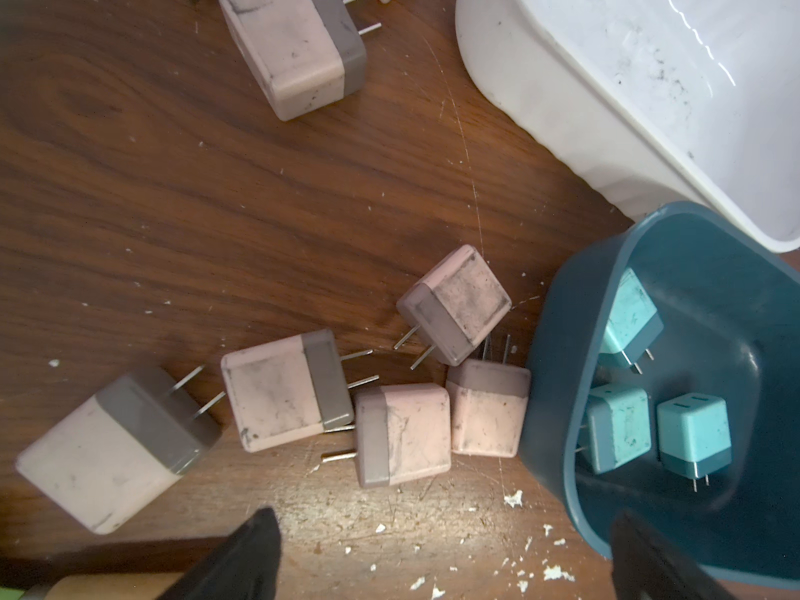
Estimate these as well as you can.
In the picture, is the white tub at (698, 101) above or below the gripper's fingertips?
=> The white tub at (698, 101) appears above the gripper's fingertips in the picture.
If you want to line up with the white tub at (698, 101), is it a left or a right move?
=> Right, judging by the image.
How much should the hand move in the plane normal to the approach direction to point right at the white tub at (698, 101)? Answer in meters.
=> The alignment correction needed for the white tub at (698, 101) in the tool frame is 0.188 m to the right and 0.109 m up.
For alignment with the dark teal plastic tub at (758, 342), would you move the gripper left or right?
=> The dark teal plastic tub at (758, 342)? right.
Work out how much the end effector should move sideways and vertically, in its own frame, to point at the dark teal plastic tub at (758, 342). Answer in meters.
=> You'd move 0.245 m to the right and 0.044 m down.
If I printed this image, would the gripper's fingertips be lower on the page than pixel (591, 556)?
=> No.
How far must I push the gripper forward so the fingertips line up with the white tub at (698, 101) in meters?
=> About 0.223 m, forward only.
